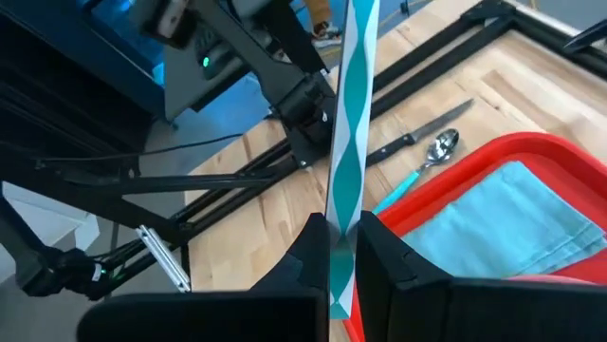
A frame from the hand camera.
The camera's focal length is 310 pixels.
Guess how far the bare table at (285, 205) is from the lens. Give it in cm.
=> 56.1 cm
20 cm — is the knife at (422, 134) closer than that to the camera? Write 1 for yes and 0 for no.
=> 0
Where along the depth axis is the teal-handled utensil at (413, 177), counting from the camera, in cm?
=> 45.8 cm
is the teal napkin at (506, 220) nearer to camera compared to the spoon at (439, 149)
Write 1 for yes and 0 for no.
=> 1
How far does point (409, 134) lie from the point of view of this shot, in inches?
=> 19.6 in
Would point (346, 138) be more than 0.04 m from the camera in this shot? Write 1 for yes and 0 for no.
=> 1
